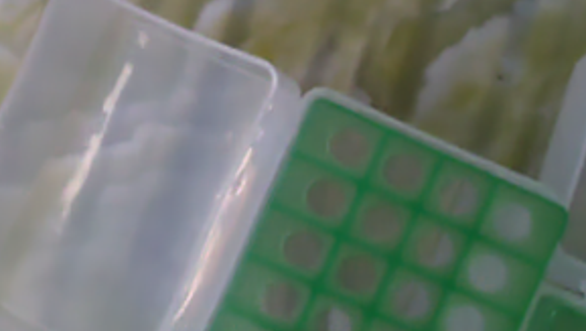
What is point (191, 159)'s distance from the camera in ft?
1.31

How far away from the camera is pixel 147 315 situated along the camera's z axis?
1.317 feet

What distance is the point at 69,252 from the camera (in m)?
0.40

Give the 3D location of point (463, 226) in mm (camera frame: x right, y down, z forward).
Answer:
(50, 18, 274)

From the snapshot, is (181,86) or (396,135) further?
(181,86)

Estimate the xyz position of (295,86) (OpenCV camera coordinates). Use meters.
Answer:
(0.001, -0.033, 0.379)

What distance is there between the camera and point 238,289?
272 mm

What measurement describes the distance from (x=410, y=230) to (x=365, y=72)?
0.465ft

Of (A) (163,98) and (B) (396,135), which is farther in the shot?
(A) (163,98)

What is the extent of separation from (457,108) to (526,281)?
141 millimetres

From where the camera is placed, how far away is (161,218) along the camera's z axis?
40.1 centimetres

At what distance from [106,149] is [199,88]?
0.05 m

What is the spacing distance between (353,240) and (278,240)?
0.02 metres

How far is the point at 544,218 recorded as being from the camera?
274 mm

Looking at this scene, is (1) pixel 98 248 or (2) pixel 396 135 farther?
(1) pixel 98 248

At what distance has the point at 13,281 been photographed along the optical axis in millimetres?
403

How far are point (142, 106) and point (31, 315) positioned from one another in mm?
103

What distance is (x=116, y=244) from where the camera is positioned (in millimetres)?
401

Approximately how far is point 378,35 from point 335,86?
29 mm

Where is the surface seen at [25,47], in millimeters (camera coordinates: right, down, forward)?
(-117, -52, 397)

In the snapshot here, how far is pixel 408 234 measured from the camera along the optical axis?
0.896 ft
